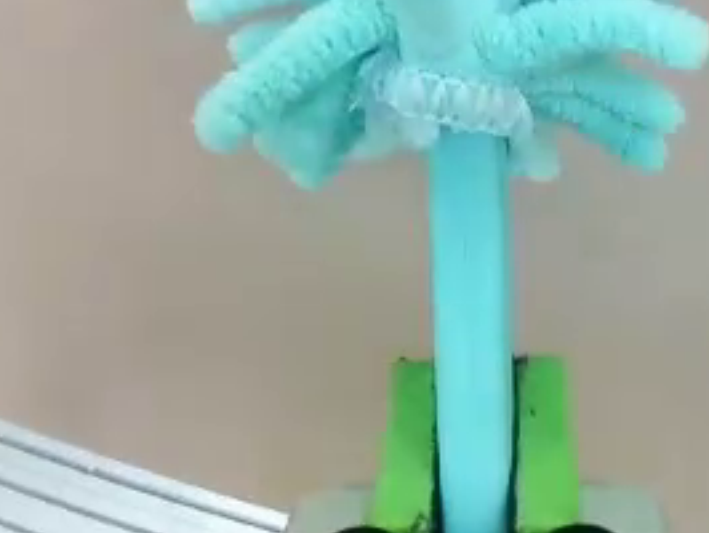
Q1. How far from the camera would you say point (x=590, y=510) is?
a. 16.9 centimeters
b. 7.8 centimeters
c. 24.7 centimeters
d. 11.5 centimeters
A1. d

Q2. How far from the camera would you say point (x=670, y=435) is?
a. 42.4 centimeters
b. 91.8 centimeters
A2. a

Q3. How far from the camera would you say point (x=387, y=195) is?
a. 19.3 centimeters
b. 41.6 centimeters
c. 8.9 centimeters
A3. b

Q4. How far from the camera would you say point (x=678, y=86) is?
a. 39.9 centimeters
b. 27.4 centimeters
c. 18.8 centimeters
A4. a

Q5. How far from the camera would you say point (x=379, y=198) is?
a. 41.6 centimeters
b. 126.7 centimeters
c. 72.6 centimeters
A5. a

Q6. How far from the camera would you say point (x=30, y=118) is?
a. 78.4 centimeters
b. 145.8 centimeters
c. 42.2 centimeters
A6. c

